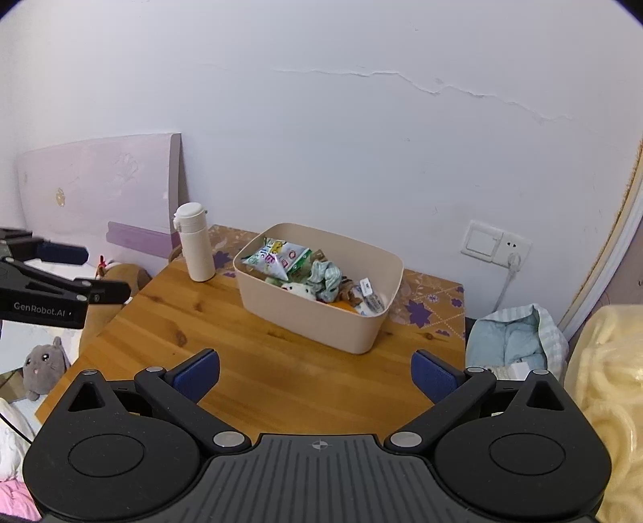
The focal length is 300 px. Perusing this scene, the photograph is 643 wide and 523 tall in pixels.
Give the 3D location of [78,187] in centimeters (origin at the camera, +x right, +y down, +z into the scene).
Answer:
(-92.3, -36.6, 82.5)

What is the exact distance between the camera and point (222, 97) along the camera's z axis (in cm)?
59.4

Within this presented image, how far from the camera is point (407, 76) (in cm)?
46.1

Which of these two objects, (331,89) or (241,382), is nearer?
(241,382)

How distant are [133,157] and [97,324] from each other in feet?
1.63

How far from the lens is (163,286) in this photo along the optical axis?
0.62 m

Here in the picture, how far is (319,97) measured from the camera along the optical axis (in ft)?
1.77

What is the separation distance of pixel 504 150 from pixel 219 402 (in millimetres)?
701

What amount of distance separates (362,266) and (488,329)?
13.51 inches

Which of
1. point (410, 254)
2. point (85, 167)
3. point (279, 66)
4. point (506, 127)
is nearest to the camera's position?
point (506, 127)

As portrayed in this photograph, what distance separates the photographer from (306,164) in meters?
0.65

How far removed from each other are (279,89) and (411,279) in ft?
1.74

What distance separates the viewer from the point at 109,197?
792 millimetres

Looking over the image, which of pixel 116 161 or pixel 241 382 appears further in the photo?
pixel 116 161

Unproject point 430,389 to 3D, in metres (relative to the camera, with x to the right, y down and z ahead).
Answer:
(0.043, 0.042, 0.107)

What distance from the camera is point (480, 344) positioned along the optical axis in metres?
0.60

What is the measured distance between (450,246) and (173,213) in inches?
28.96

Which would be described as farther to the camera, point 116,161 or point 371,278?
point 116,161

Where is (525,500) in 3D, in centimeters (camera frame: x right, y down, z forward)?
(3.6, 3.8, 3.3)

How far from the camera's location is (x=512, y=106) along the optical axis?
0.42m

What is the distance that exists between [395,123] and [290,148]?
244 millimetres

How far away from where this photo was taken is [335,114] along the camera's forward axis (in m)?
0.56

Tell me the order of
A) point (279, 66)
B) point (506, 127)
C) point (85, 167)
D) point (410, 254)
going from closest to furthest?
1. point (506, 127)
2. point (279, 66)
3. point (410, 254)
4. point (85, 167)
